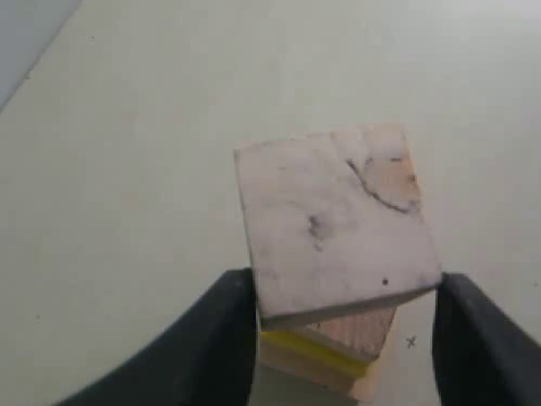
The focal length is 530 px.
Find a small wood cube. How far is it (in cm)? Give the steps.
Pixel: (341, 244)
Edges: (248, 239), (420, 211)
Size in the image = √((420 − 248)² + (239 − 211)²) = 174 px
Physical size ≈ 3.7 cm
Depth = focal length × physical size ÷ size in the image = 530 × 3.7 ÷ 174 = 11.3 cm
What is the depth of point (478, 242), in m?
0.422
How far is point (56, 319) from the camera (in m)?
0.385
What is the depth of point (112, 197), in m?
0.421
